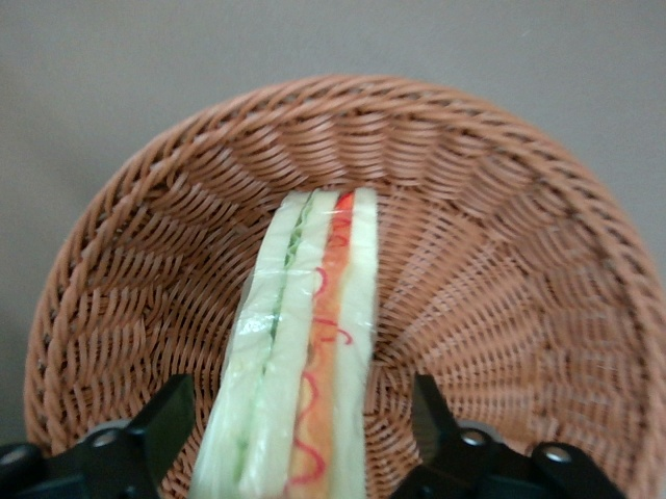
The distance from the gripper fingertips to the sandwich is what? 0.035 metres
